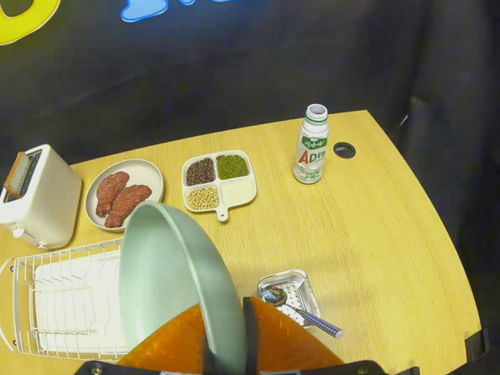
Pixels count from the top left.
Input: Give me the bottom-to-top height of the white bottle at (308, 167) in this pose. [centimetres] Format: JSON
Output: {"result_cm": 19.4}
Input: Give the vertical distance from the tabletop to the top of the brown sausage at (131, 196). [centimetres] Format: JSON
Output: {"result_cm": 2.8}
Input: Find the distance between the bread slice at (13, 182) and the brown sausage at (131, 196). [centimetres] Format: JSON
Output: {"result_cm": 27.3}
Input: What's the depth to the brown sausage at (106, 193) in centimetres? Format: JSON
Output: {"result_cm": 59.1}
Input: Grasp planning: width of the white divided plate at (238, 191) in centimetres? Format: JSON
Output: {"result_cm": 16.1}
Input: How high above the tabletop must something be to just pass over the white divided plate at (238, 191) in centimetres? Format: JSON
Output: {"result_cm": 1.8}
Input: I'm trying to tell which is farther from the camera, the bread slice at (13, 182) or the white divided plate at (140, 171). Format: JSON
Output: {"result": "white divided plate"}
